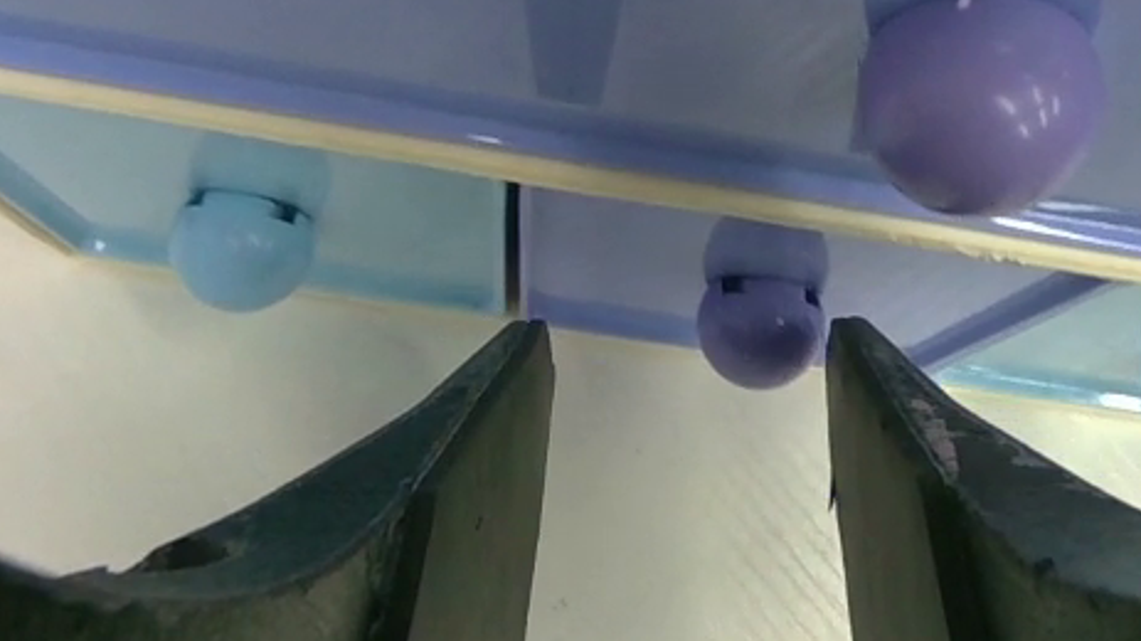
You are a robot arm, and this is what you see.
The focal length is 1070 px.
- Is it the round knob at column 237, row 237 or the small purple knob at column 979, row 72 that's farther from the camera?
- the round knob
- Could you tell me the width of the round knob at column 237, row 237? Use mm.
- 19mm
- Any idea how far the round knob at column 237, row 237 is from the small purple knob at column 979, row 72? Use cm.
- 10.6cm
